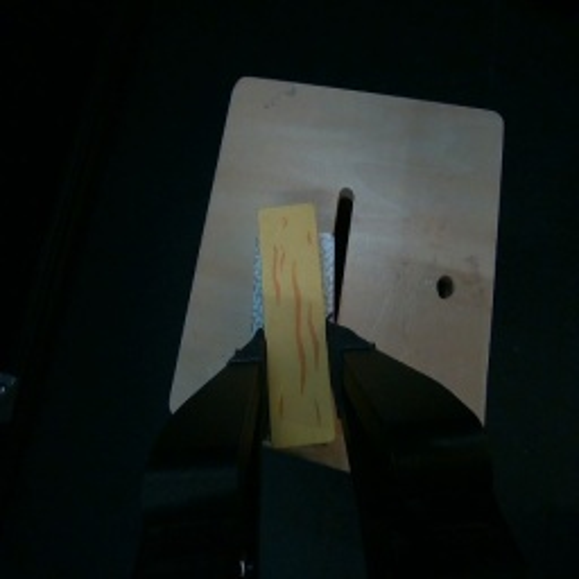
### When you look at this picture and think about how far things are from the camera, which would you say is nearer, the spot at (x=532, y=238) or the spot at (x=446, y=141)?
From the camera's viewpoint, the closer of the spot at (x=532, y=238) and the spot at (x=446, y=141) is the spot at (x=446, y=141).

### When you look at this picture and think about how far things are from the camera, which would you say is nearer, the spot at (x=315, y=399) or the spot at (x=333, y=78)?
From the camera's viewpoint, the closer of the spot at (x=315, y=399) and the spot at (x=333, y=78) is the spot at (x=315, y=399).

### When you look at this picture and think about how far things are from the camera, which would you say is nearer, the spot at (x=546, y=457) or the spot at (x=243, y=254)?
From the camera's viewpoint, the closer of the spot at (x=546, y=457) and the spot at (x=243, y=254) is the spot at (x=243, y=254).

### Estimate how far from the lens the spot at (x=503, y=424) is. Give it in cm.
From the viewpoint of this photo, the spot at (x=503, y=424) is 26.1 cm away.

